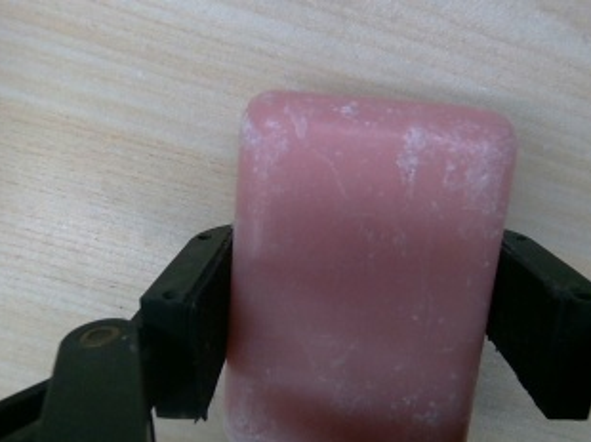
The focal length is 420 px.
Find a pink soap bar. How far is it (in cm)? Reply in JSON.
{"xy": [374, 176], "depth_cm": 7.0}
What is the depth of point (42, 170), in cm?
11.0
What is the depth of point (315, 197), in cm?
7.2
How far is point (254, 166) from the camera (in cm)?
7.3
